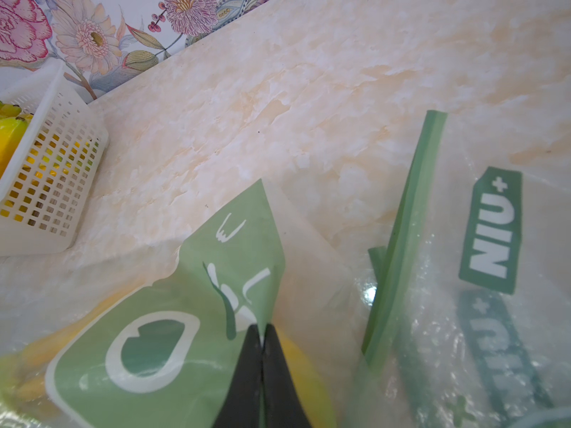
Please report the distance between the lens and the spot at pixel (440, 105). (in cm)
Close to 21.2 cm.

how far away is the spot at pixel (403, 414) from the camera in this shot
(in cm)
Around 15.2 cm.

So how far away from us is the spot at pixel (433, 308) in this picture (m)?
The spot at pixel (433, 308) sits about 0.164 m away.

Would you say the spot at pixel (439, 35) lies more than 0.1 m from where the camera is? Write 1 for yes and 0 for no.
1

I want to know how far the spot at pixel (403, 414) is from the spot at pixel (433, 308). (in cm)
It's about 6.0 cm.

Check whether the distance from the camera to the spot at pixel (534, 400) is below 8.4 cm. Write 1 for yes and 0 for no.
0

